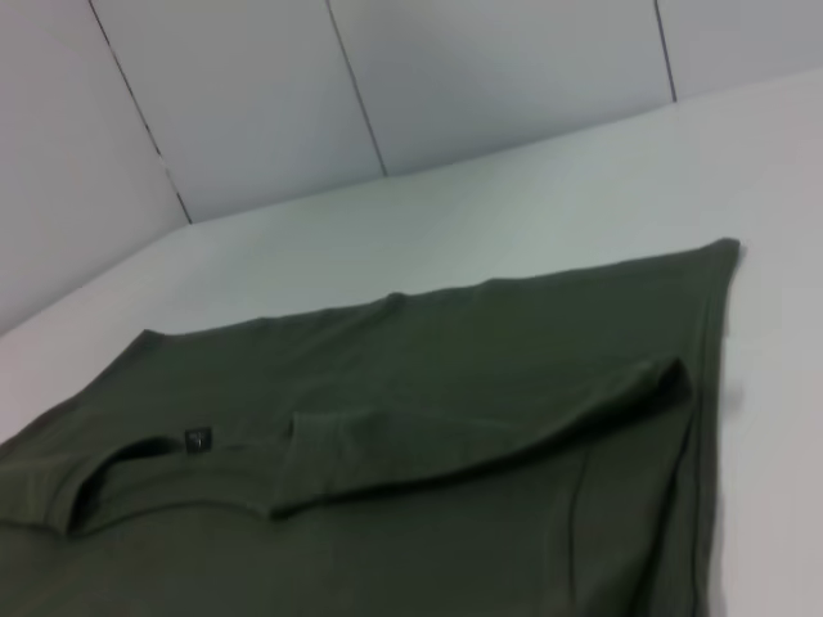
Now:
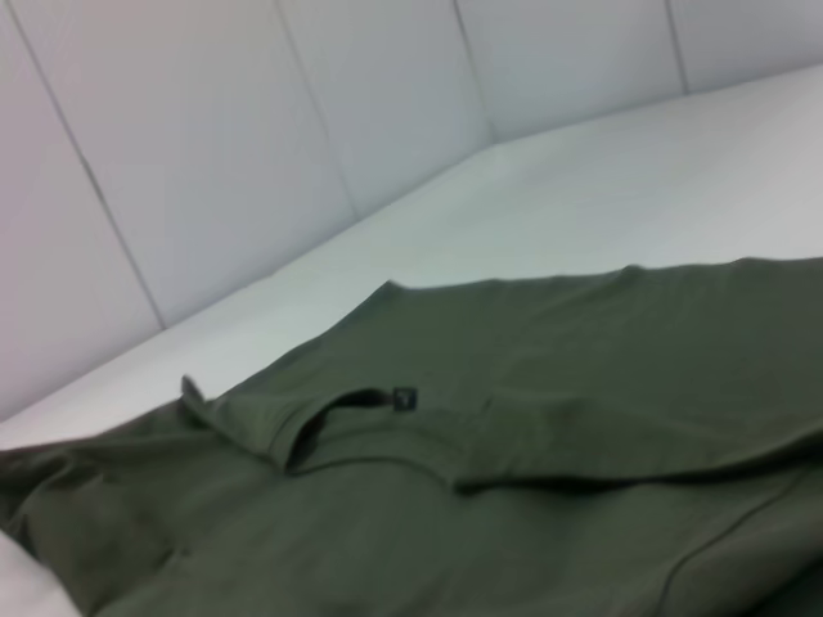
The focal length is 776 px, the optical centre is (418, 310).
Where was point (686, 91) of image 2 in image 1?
[385, 174]
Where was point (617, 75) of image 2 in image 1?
[313, 151]
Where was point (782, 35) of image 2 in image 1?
[475, 115]
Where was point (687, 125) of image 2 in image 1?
[380, 219]
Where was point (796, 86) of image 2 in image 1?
[491, 175]
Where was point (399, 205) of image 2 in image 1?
[51, 313]
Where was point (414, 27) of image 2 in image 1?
[64, 90]
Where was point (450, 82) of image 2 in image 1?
[121, 154]
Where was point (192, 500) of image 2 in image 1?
out of view
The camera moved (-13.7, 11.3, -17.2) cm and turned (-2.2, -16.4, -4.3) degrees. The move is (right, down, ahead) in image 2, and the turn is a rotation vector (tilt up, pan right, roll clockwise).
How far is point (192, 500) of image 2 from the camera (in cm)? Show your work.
In image 1: out of view, so can't triangulate
Depth ≈ 50.5 cm
